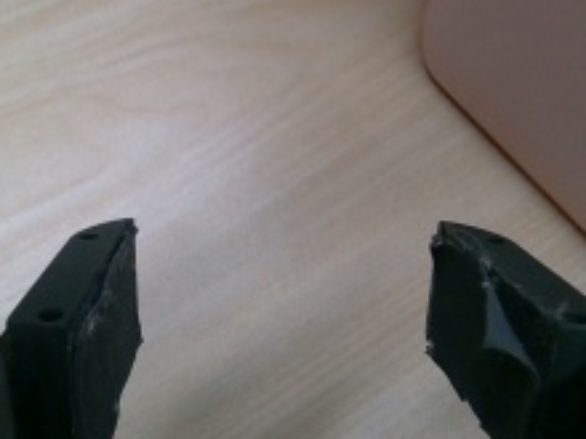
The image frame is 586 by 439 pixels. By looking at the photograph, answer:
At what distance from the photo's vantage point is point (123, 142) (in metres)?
0.152

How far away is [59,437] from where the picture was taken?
67 mm

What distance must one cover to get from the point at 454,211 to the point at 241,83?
0.225 ft

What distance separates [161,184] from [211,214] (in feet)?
0.051

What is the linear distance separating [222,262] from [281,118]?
0.047 meters

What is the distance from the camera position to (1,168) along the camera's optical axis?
14.4 centimetres

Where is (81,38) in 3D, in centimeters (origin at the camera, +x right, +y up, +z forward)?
(-6.2, 5.3, 16.6)

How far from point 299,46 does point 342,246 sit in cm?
6.6

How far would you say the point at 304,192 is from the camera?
0.503 feet

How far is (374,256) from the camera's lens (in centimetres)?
14.8

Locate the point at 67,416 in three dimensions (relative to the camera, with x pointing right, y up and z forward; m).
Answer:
(-0.027, -0.024, 0.067)

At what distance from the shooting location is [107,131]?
0.503ft

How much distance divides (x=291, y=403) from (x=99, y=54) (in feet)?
0.364

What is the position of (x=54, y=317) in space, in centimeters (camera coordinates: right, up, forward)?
(-3.0, -1.2, 7.0)

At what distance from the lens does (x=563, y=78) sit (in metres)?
0.139

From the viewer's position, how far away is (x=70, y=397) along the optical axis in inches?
2.63

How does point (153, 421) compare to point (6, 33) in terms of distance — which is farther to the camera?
point (6, 33)

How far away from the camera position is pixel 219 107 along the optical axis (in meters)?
0.162

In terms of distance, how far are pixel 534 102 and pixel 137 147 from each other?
101 mm
